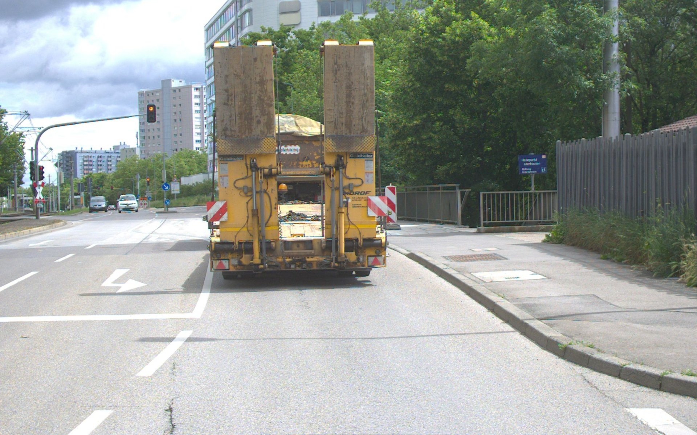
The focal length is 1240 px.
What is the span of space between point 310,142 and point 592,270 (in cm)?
1169

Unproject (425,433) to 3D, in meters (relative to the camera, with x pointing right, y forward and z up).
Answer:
(0.49, 7.67, -1.35)

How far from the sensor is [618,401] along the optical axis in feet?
29.2

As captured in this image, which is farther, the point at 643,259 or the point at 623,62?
the point at 623,62

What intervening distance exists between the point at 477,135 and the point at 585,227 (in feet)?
62.6

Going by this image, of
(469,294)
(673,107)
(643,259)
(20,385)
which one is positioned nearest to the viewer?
(20,385)

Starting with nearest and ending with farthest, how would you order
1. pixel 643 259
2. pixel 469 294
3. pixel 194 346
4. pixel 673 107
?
pixel 194 346 → pixel 469 294 → pixel 643 259 → pixel 673 107

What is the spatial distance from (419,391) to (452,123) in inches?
1216

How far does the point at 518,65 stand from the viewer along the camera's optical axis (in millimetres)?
34283

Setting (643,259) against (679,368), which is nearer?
(679,368)

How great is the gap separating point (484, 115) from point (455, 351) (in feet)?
99.5

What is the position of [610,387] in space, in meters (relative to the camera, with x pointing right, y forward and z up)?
(2.00, 9.41, -1.31)

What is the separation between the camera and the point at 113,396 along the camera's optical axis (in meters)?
9.04

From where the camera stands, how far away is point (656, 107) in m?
34.5

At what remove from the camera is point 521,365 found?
10.4 m

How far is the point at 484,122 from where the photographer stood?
3975cm

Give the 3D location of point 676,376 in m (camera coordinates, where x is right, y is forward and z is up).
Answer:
(2.44, 9.16, -1.20)

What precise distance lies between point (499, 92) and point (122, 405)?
35.9 metres

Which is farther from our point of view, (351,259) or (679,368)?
(351,259)

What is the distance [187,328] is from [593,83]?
21.4 m

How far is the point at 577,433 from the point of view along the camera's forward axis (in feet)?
25.0

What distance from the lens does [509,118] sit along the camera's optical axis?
3959 centimetres

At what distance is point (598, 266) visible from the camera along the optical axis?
1830 cm
